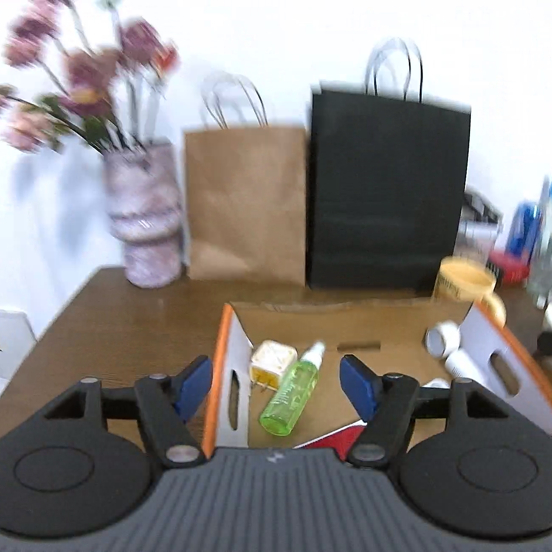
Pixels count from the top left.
1. Checking: how far is the green spray bottle at x=284, y=409 from my camera right now? Roughly is fine.
approximately 28 cm
2. Estimate the green spray bottle at x=284, y=409's real width, not how big it looks in the image. Roughly is fine.
approximately 3 cm
3. At what distance from the camera does the black bag at x=388, y=161 appear? Roughly is fine.
approximately 43 cm
